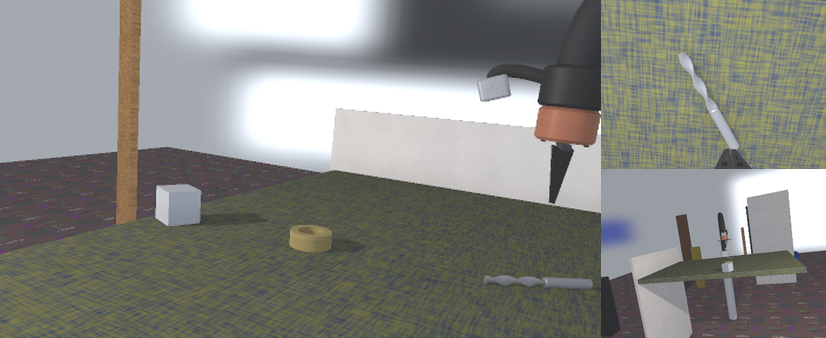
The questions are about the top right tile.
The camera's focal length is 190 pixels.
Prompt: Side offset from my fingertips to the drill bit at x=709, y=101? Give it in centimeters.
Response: 1.6 left

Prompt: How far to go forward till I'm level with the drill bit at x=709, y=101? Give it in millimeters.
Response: 82

